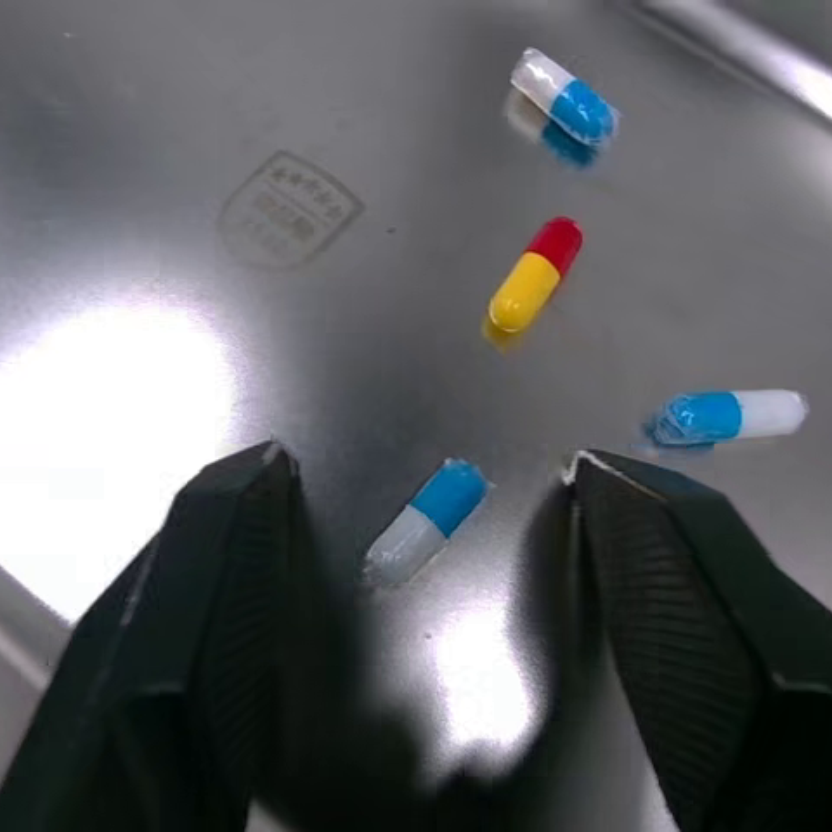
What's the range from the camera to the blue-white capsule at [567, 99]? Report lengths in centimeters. 12.3
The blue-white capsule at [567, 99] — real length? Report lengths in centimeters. 2.3
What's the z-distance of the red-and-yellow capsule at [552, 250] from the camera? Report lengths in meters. 0.114
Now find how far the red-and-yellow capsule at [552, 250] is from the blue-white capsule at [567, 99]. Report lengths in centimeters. 3.2
